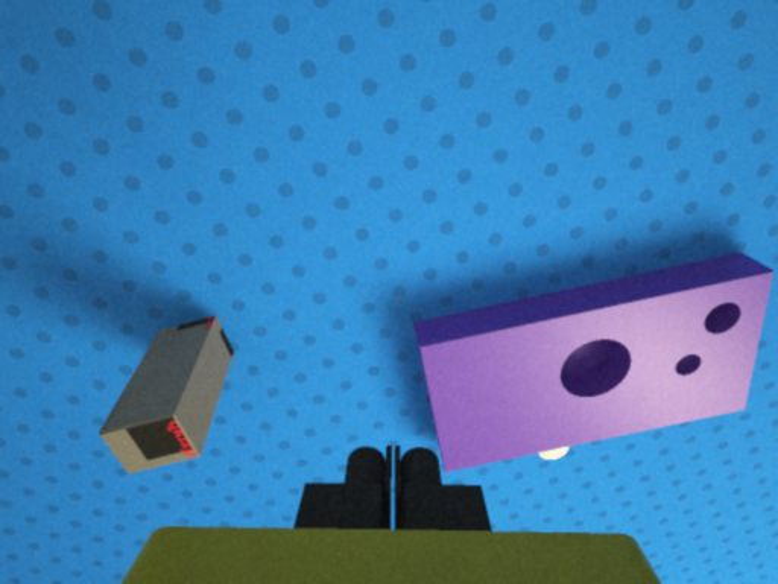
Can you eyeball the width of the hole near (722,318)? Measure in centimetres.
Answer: 2.1
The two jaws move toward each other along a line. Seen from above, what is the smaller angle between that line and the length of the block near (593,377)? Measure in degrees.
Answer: 11
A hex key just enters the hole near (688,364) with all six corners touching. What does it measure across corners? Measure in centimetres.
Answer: 1.6
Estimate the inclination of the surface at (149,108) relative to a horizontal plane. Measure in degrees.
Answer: 0
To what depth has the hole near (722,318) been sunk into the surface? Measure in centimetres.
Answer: 1.6
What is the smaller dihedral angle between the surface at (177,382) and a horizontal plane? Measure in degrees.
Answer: 90
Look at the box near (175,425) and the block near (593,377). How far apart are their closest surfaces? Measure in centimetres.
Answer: 10.9
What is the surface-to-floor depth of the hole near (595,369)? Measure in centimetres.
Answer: 2.3
